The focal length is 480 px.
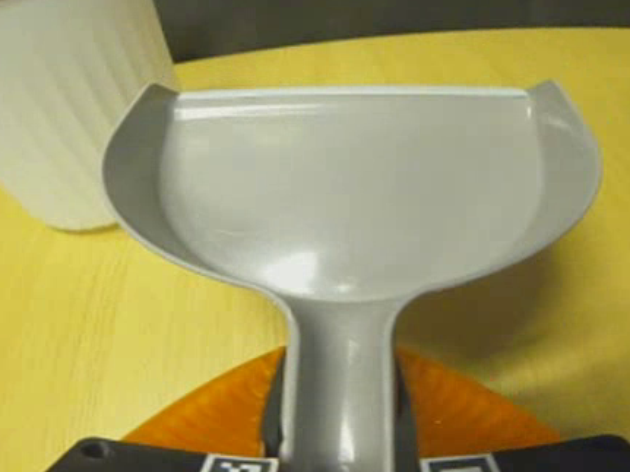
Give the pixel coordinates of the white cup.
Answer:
[34,81]

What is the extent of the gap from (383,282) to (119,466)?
0.107m

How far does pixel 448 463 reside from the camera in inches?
2.90

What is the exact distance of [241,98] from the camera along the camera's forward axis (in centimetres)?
19.5

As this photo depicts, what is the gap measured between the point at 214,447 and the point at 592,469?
7.5cm

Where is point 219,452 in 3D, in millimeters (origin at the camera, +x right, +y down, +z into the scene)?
(-20, 52, 86)

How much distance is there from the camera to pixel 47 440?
0.181 metres

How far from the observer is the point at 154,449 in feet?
0.259

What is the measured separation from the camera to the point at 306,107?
0.634 ft

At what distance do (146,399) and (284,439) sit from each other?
131 mm

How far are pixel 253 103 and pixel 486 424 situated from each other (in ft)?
0.554

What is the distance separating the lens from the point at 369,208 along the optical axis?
0.556 ft

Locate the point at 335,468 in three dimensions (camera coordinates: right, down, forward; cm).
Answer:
(0.4, 6.6, 10.3)

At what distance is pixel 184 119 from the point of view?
0.649 ft

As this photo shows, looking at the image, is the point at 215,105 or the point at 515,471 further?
the point at 215,105

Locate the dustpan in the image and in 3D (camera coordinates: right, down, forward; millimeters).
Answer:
[350,190], at (13, -19, 174)

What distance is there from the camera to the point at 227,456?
0.256 feet

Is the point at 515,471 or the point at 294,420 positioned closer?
the point at 515,471
